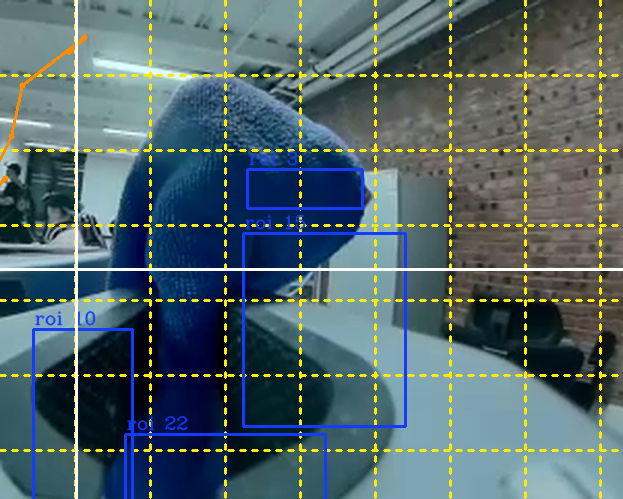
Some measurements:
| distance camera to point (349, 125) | 8.8 feet |
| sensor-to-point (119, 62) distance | 6.1 feet |
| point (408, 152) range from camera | 7.4 feet |
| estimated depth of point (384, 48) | 6.4 feet |
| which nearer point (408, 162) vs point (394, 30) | point (394, 30) |
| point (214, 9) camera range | 5.8 feet |
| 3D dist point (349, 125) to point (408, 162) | 2.4 feet |
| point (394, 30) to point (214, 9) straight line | 4.4 feet |
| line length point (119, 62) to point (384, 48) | 6.9 feet |
